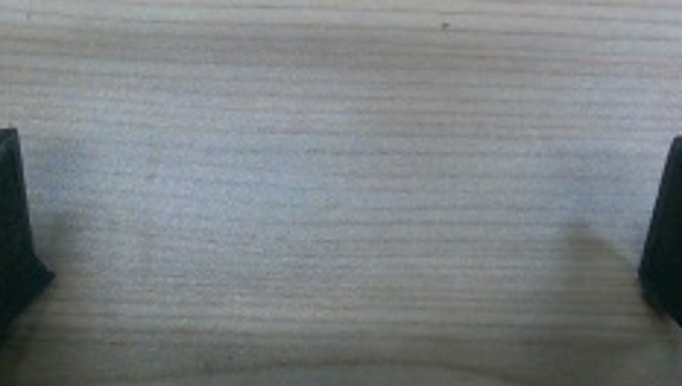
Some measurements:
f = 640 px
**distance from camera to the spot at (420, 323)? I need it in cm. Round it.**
~10 centimetres.

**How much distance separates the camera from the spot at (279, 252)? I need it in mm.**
~98 millimetres.

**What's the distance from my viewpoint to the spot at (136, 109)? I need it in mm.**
~103 millimetres.

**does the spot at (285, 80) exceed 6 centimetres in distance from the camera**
Yep.

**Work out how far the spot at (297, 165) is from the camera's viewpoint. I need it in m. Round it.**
~0.10 metres.

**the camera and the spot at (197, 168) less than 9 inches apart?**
Yep.

